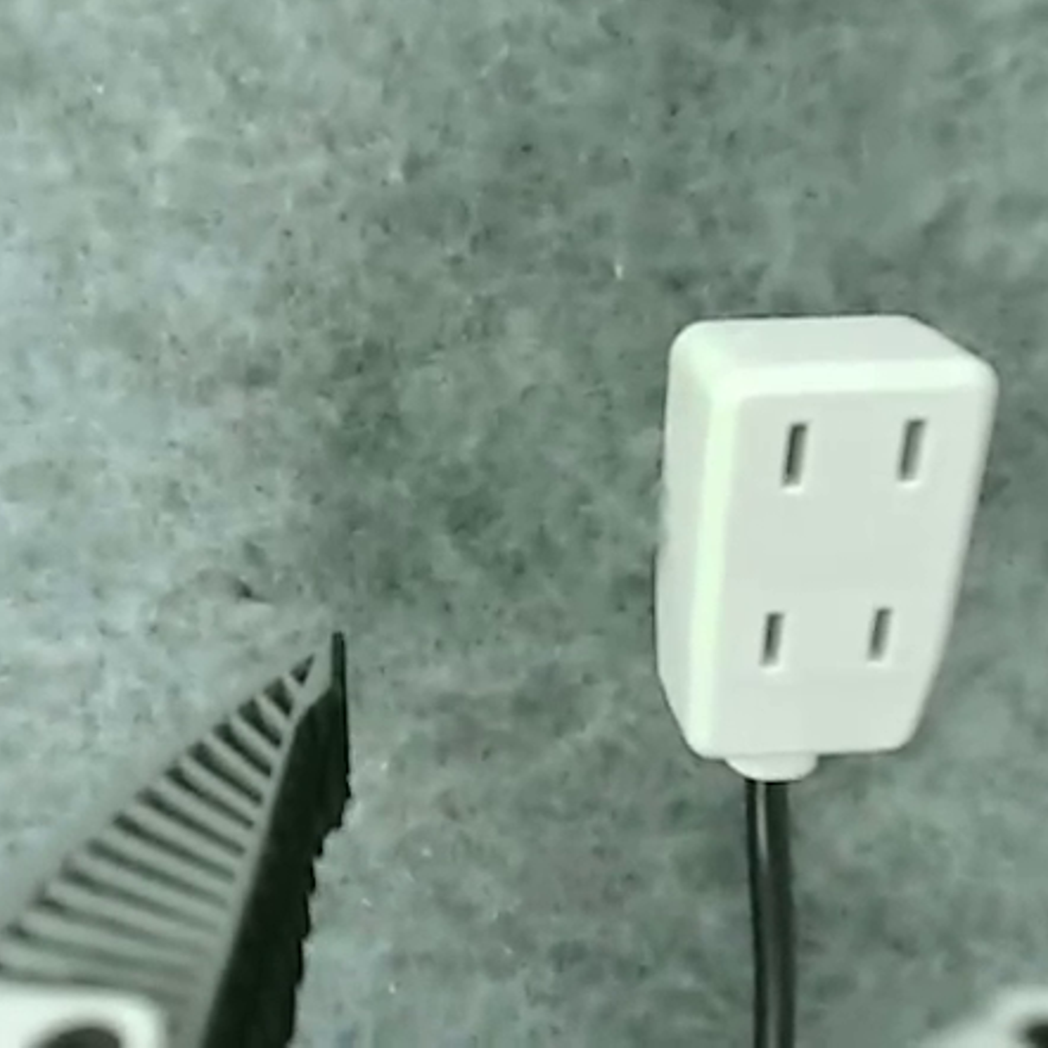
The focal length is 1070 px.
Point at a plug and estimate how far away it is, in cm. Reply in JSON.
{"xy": [826, 437], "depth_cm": 10.1}
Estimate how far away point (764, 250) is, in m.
0.114
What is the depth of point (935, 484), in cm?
10.3
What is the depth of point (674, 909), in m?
0.136
